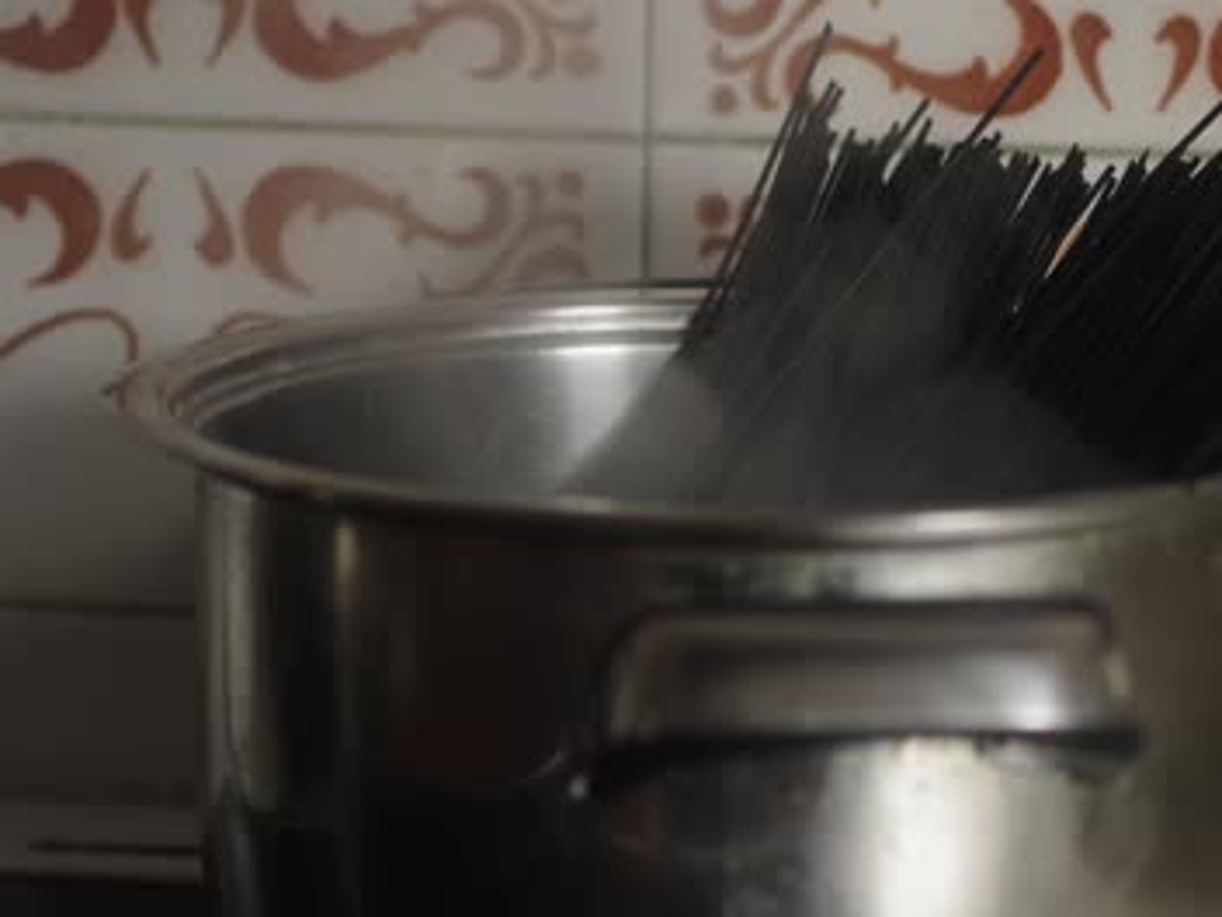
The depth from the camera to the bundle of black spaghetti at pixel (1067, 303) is 69.2 cm.
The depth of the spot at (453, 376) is 75.2 cm.
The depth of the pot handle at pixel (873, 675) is 59.8 cm.
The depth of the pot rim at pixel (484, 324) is 75.7 cm.
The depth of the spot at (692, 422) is 73.1 cm.
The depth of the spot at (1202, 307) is 67.2 cm.
